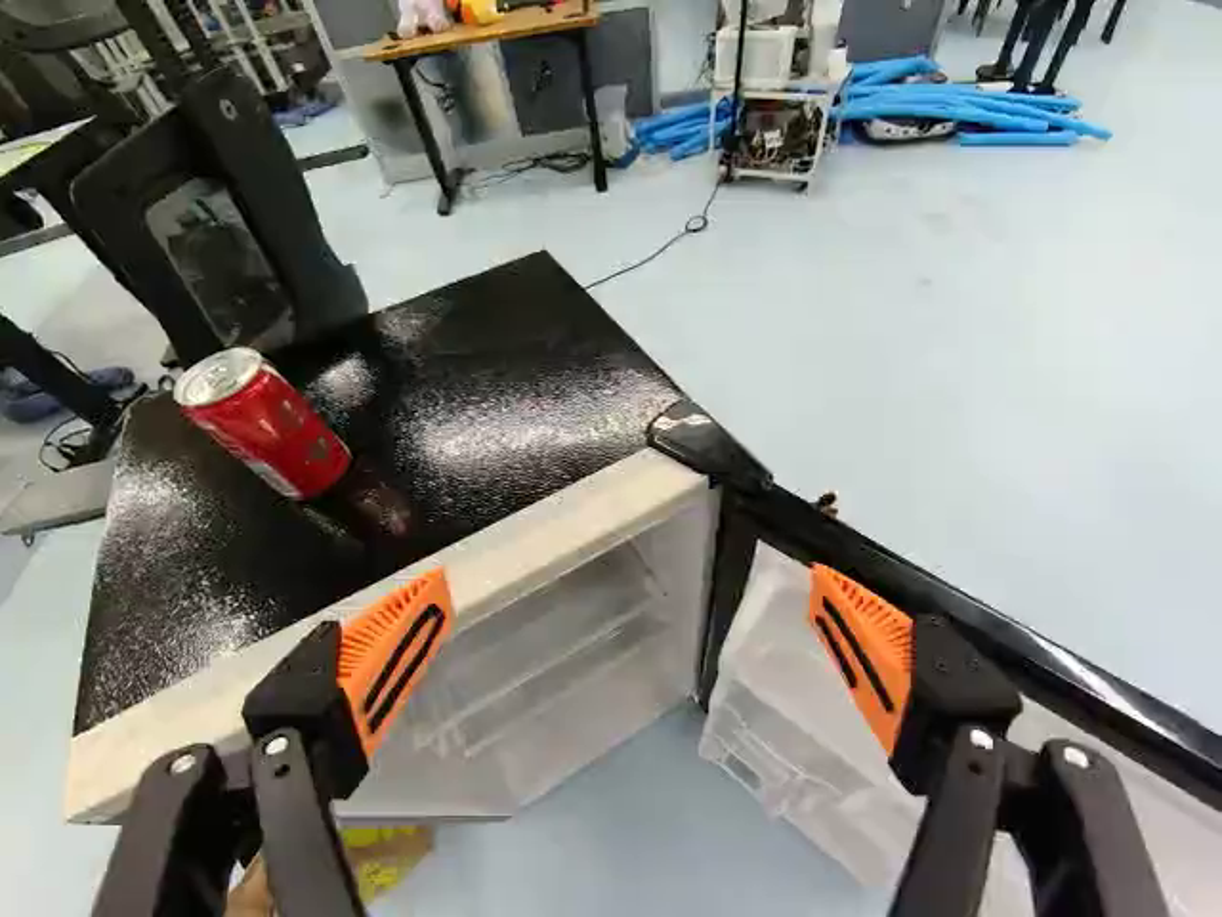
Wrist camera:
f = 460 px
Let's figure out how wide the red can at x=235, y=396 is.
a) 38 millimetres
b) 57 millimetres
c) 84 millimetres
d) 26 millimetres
b
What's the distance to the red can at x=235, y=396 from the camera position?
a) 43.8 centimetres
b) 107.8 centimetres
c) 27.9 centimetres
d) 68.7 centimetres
c
